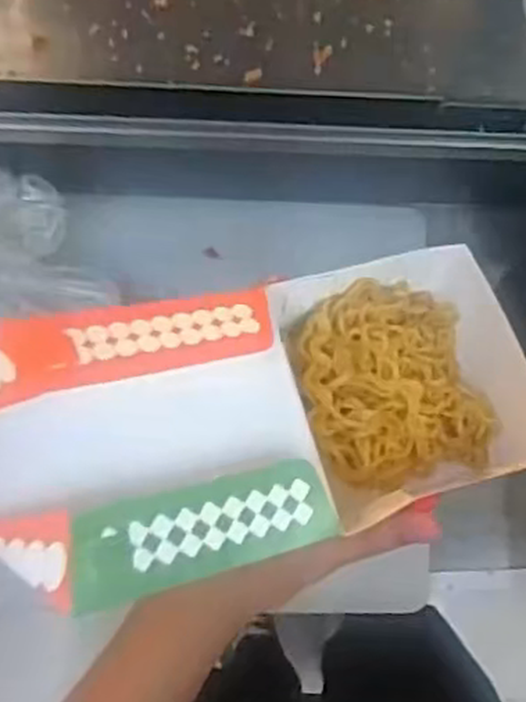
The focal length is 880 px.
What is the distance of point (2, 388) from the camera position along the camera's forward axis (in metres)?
0.312

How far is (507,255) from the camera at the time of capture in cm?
61.0

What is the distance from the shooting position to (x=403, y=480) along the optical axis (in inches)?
15.97

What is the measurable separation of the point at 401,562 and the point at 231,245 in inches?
9.84

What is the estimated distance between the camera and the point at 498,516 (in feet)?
1.956

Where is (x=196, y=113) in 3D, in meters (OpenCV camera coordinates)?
(-0.040, -0.145, 0.557)

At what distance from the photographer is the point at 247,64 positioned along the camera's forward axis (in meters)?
0.533

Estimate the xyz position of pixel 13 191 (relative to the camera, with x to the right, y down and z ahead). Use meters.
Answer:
(-0.153, -0.098, 0.568)

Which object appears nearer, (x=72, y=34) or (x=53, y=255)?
(x=72, y=34)

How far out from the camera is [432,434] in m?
0.398

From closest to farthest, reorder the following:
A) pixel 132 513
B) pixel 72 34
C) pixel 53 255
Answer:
pixel 132 513 → pixel 72 34 → pixel 53 255

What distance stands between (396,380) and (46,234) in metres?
0.285

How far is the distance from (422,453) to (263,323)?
10.3 centimetres

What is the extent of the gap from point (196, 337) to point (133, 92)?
25.0 cm

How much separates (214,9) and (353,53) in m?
0.085

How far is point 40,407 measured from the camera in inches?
12.43

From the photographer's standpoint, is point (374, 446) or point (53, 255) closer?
point (374, 446)

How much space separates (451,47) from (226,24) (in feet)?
0.456

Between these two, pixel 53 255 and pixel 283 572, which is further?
pixel 53 255

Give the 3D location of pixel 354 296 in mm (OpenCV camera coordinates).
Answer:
(43, -25, 406)

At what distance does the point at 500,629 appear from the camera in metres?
1.389

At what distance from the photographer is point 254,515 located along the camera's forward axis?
327mm

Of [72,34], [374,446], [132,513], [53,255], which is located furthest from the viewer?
[53,255]
